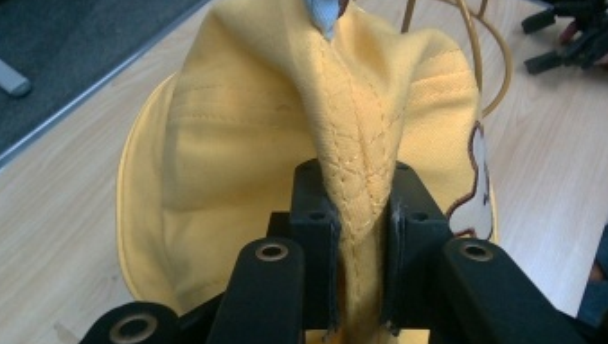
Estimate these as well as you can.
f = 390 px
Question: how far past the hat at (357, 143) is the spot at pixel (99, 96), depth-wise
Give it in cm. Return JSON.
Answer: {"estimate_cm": 42.2}

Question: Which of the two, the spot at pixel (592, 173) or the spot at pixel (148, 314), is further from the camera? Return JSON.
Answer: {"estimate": "spot at pixel (592, 173)"}

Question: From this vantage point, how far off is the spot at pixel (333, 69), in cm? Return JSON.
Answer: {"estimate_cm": 9.1}

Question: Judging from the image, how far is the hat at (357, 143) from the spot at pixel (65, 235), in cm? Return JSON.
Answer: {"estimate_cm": 42.6}

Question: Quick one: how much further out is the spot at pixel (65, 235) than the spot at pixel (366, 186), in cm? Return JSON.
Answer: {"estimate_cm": 32.6}

